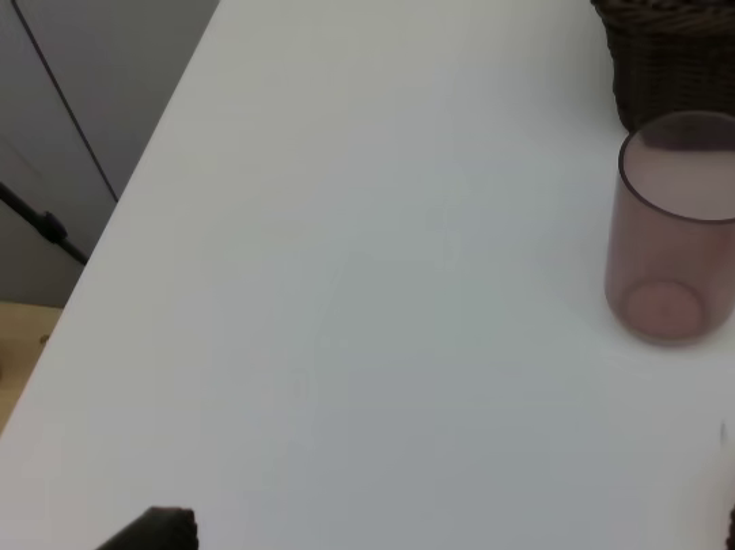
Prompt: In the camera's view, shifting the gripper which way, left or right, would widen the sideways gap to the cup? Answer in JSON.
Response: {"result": "left"}

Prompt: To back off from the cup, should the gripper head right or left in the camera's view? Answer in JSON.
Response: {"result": "left"}

